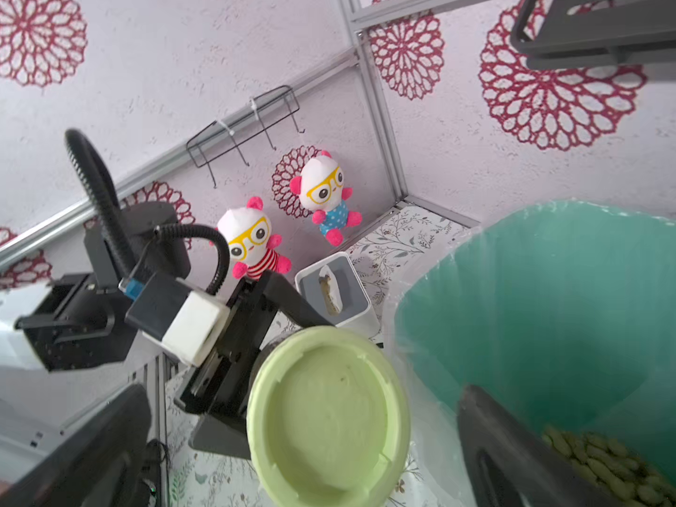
toward the pale green lid located at (328,409), the camera-relative depth direction for the teal bin located at (592,310): closer
Horizontal side of the fingertips where the teal bin located at (592,310) appears: right
In image coordinates, the gripper lies on the following side of the pale green lid located at (328,409): left.
